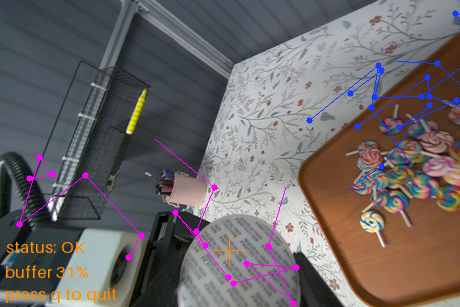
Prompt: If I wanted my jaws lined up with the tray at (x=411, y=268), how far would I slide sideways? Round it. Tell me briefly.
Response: Looks like 20 centimetres to the right.

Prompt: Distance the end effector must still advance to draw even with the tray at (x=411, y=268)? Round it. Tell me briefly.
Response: 8 centimetres along the approach axis.

